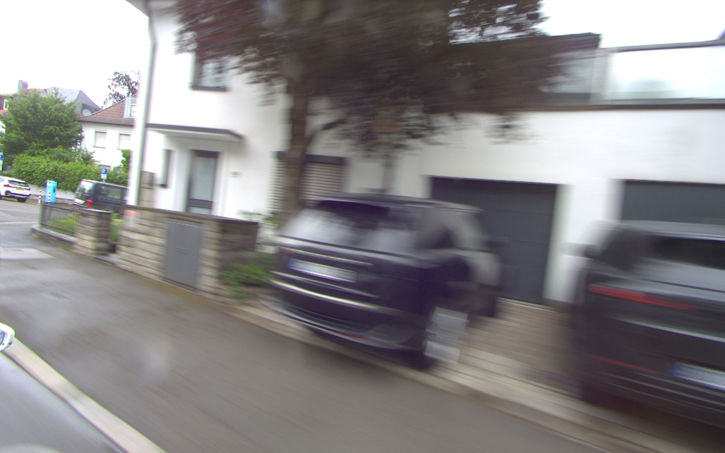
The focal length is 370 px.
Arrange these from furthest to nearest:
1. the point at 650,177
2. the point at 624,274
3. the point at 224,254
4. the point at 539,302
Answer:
the point at 539,302, the point at 650,177, the point at 224,254, the point at 624,274

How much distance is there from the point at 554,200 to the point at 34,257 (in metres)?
11.1

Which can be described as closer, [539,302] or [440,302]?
[440,302]

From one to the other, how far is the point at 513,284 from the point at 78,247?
9.87 m

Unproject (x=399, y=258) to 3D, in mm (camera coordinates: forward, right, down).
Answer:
(3324, 317, 185)

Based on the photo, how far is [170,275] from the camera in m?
6.52

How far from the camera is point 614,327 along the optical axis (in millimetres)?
2894

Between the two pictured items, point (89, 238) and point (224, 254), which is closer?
point (224, 254)

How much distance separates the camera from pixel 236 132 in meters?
9.70

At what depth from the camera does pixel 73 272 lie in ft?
22.4

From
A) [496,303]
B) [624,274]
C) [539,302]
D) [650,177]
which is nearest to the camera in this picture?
[624,274]

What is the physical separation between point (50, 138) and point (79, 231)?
3423cm

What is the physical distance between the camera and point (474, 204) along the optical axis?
8.55 m

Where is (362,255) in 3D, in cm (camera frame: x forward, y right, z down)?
(336, -1, 17)

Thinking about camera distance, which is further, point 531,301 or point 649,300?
point 531,301

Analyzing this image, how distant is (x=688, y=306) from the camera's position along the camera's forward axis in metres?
2.63

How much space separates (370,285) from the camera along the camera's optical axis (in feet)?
10.9

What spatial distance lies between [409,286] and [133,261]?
6178 millimetres

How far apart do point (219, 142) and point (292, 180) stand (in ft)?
12.7

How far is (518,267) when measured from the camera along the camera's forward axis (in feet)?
26.7

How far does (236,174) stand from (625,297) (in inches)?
348

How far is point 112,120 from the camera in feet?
116

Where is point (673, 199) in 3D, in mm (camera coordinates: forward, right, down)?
(6766, 5614, -654)
